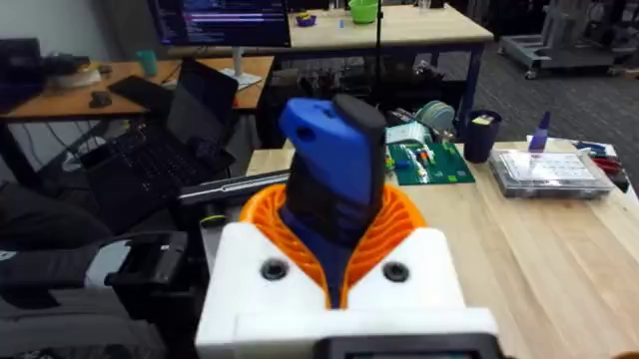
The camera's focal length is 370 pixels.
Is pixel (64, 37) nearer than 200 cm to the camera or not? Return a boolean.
false

